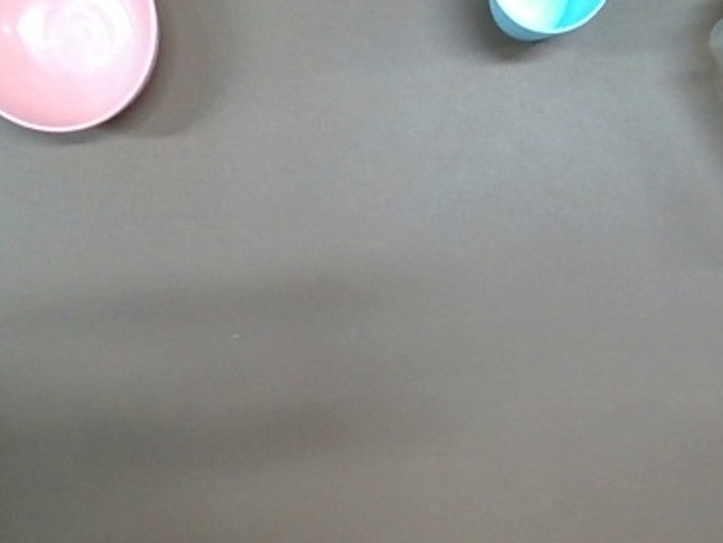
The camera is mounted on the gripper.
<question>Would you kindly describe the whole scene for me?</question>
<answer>The photo looks down on a mostly empty, plain grey-brown surface with soft shadows across it. A pink bowl is partly visible at the top left, and a blue cup or bowl is cut off by the top edge towards the right. A small part of a pale object also shows at the right edge.</answer>
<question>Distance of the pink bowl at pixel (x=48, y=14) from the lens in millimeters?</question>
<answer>544</answer>
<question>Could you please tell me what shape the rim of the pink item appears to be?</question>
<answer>Its rim appears to be round, though part of it is cut off by the edge of the photo.</answer>
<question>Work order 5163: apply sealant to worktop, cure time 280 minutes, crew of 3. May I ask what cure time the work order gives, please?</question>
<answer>280 minutes</answer>
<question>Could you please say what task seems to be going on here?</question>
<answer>No clear task is visible</answer>
